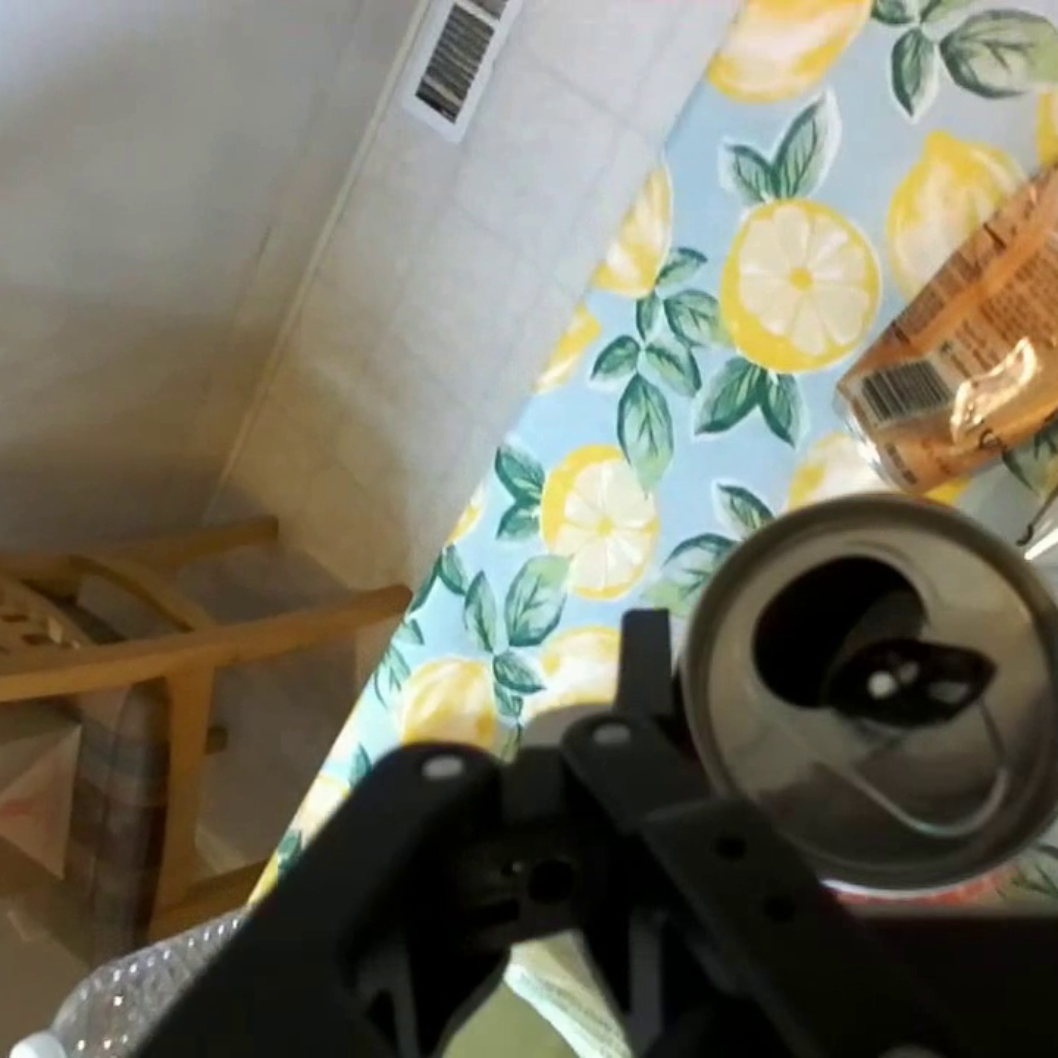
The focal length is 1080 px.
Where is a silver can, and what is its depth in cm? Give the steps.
Location: (885, 670)
Edge pixels: (734, 552), (1047, 826)
Span in pixels = √((1047 - 734)² + (826 - 552)²) = 416 px
Physical span ≈ 5.1 cm
Distance from the camera = focal length × physical span / span in pixels = 1080 × 5.1 / 416 = 13.2 cm
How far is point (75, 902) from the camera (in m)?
1.354
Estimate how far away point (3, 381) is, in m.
1.410
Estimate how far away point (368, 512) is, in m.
1.649
